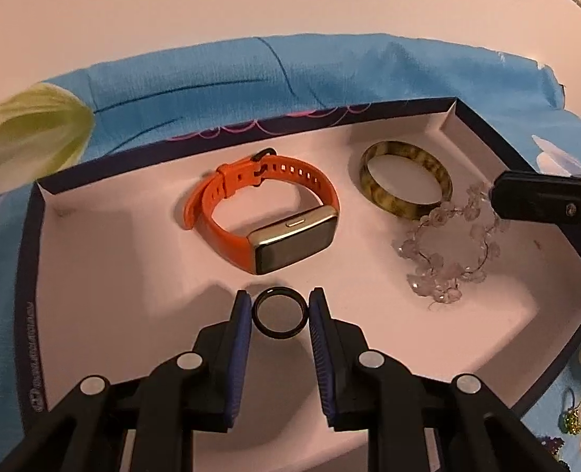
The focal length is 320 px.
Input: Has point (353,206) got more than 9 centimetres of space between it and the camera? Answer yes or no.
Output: Yes.
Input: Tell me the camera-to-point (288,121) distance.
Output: 17.8 centimetres.
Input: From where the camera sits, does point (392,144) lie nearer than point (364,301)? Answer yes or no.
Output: No.
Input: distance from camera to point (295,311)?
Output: 13.6 centimetres.
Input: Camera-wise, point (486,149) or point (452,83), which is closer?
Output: Point (486,149).
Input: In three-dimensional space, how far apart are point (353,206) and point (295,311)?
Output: 7.1 centimetres.
